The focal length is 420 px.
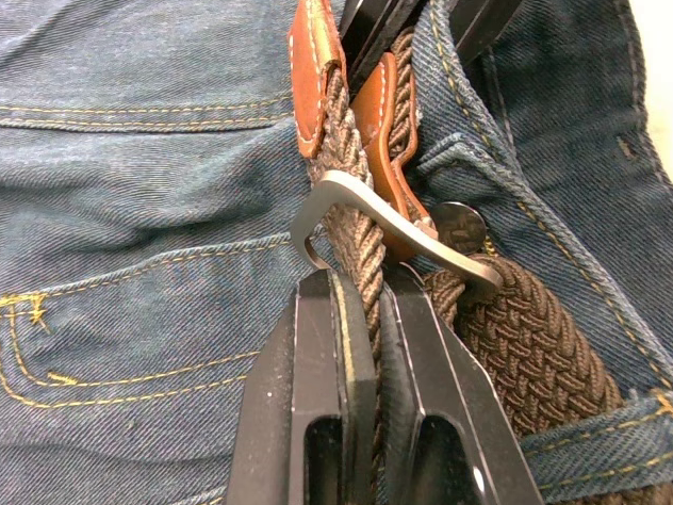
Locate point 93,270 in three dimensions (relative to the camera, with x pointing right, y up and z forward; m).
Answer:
(-0.074, -0.005, 0.125)

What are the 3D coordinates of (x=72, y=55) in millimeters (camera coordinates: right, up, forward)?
(-104, 78, 163)

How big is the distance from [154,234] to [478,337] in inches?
3.69

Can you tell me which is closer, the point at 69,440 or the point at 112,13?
the point at 69,440

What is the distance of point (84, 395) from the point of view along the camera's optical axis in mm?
107

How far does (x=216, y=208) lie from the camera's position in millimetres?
119

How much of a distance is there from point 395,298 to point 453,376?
0.017m

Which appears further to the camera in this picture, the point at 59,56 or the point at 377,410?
the point at 59,56

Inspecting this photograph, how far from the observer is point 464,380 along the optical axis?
2.43 inches

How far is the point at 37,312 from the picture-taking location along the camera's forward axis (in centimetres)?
12.0

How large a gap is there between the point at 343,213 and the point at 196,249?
4.9 centimetres

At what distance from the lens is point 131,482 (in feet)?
0.324

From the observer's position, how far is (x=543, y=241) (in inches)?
3.70

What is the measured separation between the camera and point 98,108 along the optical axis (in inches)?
5.87

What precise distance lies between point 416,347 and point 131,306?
84 mm

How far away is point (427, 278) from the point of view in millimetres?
86
